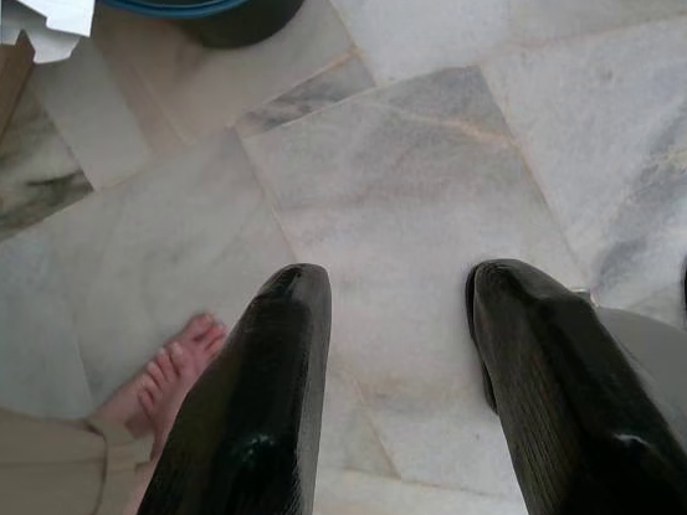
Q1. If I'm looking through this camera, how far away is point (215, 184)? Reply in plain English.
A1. The distance between the camera and point (215, 184) comes out to 0.714m.

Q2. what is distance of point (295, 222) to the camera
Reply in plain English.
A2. Point (295, 222) sits 0.690m from the camera.

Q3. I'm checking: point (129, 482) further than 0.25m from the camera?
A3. yes

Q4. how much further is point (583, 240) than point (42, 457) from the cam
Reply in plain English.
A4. How much farther point (583, 240) is than point (42, 457) from the camera: 0.155m.

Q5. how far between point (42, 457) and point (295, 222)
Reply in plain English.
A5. Straight-line distance, point (42, 457) to point (295, 222): 0.377m.

